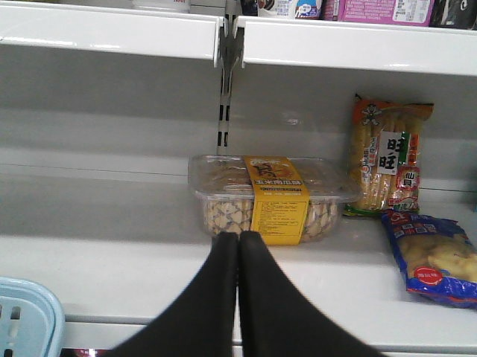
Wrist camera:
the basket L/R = left
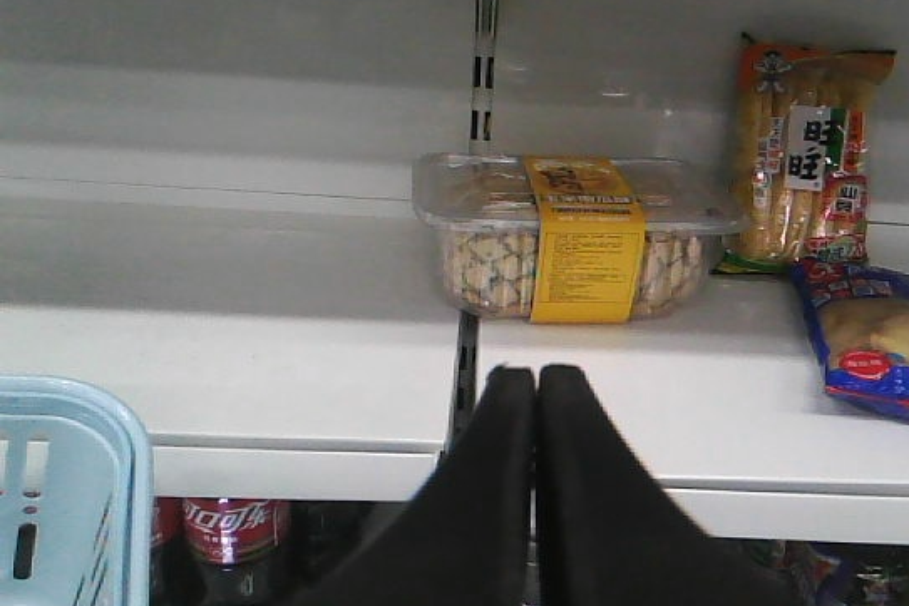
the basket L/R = left
